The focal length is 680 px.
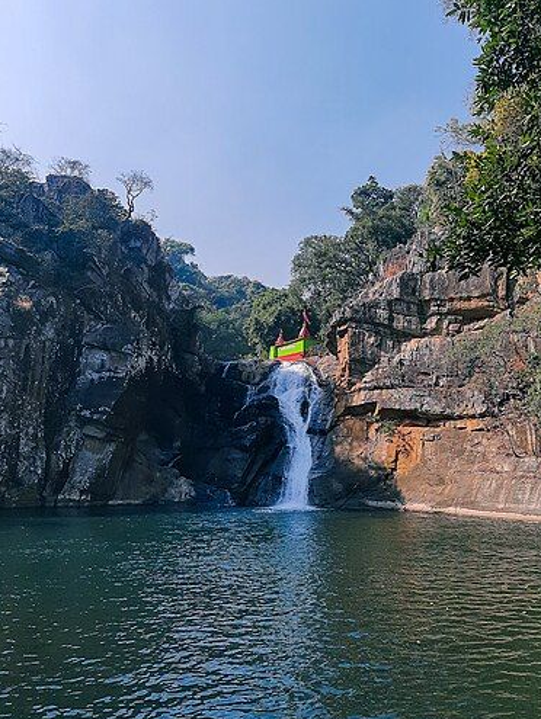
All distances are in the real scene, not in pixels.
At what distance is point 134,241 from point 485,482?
30330mm

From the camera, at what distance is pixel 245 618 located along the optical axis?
1350cm

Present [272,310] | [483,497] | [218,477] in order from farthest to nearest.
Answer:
[272,310]
[218,477]
[483,497]

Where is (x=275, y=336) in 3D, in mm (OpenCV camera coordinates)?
(498, -2244, 65246)

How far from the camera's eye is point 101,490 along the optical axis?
4106cm

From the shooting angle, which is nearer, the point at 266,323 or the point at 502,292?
the point at 502,292

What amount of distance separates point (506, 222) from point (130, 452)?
36.7 metres

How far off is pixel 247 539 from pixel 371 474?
1710cm

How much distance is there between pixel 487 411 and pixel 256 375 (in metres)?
17.3

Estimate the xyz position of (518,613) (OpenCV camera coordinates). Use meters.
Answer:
(5.01, 5.14, 13.61)

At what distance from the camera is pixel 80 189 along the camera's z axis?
5472 cm

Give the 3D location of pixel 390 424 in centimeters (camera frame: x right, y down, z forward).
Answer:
(723, 394, 4068)

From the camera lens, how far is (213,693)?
31.3 feet

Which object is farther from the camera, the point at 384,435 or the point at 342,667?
the point at 384,435

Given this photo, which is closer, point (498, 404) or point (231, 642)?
point (231, 642)

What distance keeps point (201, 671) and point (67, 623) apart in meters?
3.86

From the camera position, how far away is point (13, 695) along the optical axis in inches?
371

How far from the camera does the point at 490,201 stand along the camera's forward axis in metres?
10.4

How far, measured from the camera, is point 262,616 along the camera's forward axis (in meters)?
13.6

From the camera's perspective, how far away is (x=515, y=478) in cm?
3462

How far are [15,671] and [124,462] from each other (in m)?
33.4

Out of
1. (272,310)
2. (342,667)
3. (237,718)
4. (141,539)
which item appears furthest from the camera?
(272,310)

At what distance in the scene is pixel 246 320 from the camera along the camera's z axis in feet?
252
